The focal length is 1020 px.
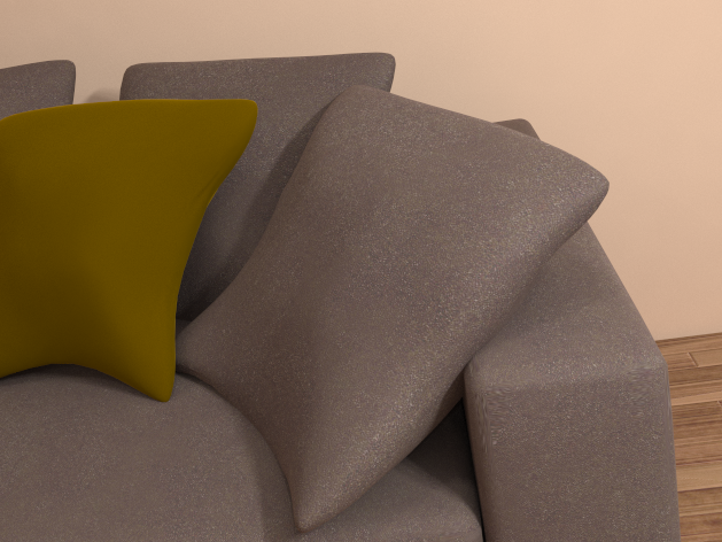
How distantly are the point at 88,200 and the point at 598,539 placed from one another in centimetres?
101

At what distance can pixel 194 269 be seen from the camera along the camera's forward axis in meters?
2.02

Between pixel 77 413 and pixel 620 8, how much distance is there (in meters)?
1.65

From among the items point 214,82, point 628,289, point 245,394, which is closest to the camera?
point 245,394

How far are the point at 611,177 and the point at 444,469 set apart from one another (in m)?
1.42

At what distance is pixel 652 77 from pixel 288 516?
1.66m

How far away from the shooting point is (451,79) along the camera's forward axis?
104 inches

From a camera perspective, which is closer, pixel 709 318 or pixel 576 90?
pixel 576 90

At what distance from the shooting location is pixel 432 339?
1372 mm

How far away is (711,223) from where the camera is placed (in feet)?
9.11

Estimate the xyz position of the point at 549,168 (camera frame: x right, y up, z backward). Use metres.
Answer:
(0.26, 0.14, -1.41)

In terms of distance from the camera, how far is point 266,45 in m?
2.60

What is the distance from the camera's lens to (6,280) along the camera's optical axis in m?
1.88

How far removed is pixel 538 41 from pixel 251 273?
47.8 inches

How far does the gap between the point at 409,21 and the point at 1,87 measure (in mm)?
1019

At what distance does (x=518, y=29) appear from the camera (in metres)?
2.58

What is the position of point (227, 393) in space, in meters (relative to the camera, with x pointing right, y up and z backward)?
(-0.23, -0.21, -1.73)

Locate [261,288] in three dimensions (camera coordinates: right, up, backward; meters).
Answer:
(-0.17, -0.03, -1.68)

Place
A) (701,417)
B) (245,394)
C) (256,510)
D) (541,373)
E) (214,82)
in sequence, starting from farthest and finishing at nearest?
1. (701,417)
2. (214,82)
3. (245,394)
4. (256,510)
5. (541,373)

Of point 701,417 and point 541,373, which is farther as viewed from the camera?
point 701,417

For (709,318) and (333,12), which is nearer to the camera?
(333,12)

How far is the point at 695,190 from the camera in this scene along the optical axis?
2740 millimetres

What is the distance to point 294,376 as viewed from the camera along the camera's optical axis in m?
1.51
